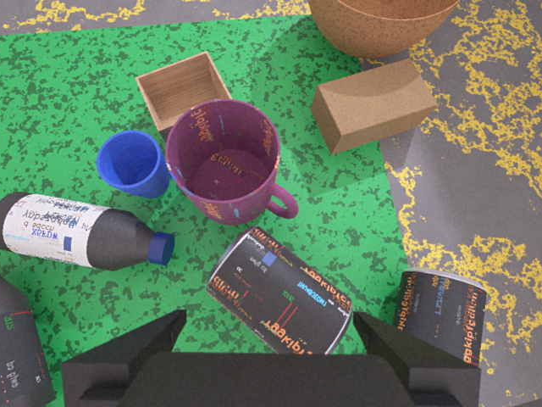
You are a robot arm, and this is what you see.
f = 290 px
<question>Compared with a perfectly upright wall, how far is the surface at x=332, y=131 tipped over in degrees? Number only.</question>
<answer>0</answer>
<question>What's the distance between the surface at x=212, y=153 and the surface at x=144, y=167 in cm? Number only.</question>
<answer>7.6</answer>
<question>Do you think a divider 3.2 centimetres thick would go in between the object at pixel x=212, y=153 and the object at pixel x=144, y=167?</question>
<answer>No.</answer>
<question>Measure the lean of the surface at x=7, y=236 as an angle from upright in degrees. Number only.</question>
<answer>56</answer>
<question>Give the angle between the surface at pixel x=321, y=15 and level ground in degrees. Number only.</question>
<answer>77</answer>
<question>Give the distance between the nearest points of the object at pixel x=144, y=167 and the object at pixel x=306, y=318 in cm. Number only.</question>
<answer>9.6</answer>
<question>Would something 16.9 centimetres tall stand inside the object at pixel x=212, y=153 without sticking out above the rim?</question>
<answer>No.</answer>
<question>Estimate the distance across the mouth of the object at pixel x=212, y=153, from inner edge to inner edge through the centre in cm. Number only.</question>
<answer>8.9</answer>
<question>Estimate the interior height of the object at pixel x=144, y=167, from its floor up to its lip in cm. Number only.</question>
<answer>5.8</answer>
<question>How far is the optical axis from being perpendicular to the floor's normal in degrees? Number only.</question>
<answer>74</answer>
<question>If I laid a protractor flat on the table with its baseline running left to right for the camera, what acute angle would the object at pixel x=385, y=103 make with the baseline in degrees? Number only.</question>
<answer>20</answer>
